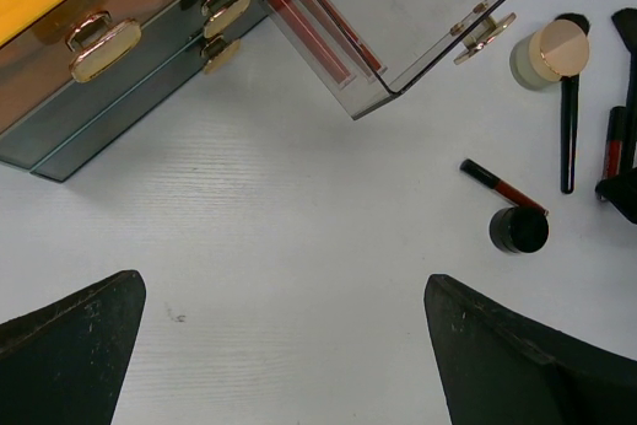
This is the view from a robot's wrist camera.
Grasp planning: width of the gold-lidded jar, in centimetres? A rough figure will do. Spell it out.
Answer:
five centimetres
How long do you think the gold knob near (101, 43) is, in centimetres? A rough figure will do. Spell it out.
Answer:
three centimetres
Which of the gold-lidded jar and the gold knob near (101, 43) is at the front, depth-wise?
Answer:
the gold knob
